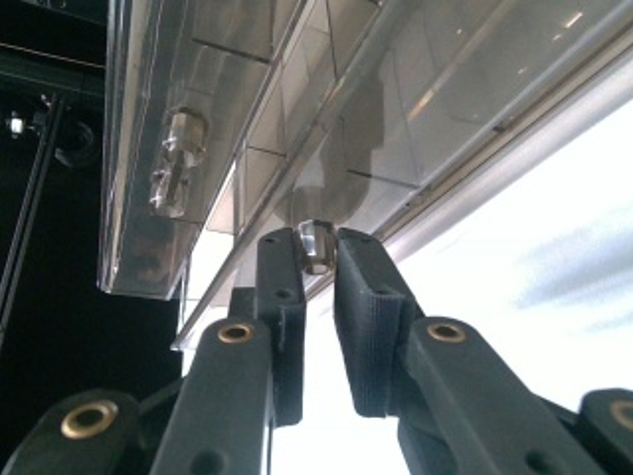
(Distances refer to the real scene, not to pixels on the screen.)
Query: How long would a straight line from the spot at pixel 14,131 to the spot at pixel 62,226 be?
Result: 0.495 m
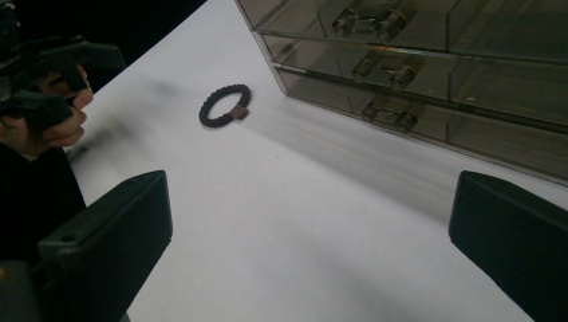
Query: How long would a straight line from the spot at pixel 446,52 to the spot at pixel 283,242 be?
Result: 0.139 m
